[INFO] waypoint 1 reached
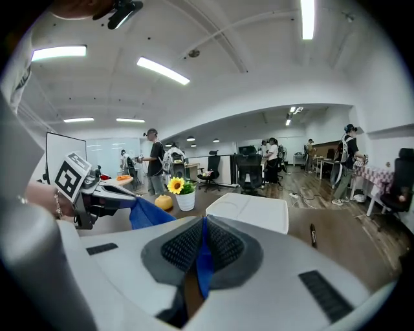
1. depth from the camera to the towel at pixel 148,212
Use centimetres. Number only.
18.5
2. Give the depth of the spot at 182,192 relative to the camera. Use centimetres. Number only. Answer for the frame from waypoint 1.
46.6
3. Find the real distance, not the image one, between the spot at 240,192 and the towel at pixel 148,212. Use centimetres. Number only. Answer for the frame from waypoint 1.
247.9
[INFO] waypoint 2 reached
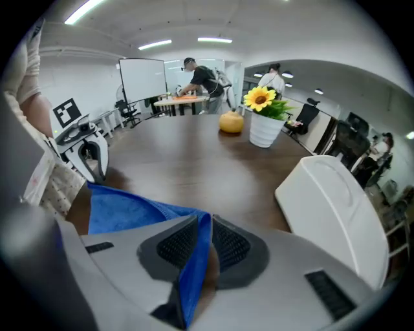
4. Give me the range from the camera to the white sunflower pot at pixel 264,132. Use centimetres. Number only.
25.3
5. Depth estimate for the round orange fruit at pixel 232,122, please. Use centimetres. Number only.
33.2
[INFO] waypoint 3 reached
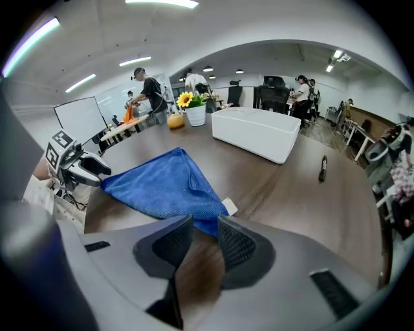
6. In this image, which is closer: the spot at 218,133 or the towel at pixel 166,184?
towel at pixel 166,184
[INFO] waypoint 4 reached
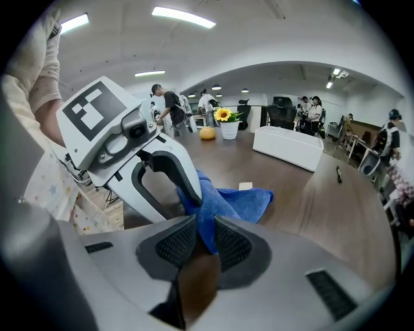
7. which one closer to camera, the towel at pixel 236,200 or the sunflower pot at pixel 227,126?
towel
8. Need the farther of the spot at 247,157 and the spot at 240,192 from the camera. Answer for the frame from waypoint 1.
spot at 240,192
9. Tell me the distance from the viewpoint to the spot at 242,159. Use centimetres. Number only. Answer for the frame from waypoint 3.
24.0
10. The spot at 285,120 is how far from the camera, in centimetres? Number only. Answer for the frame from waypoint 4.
131.2
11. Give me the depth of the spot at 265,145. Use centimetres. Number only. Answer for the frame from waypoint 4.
34.4
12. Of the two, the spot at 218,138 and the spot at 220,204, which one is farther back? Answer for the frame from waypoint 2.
spot at 218,138
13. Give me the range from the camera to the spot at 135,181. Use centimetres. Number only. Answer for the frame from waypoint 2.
18.7
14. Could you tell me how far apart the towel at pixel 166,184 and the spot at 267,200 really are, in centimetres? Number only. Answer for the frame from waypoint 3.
20.0
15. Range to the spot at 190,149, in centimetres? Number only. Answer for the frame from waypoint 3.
31.4
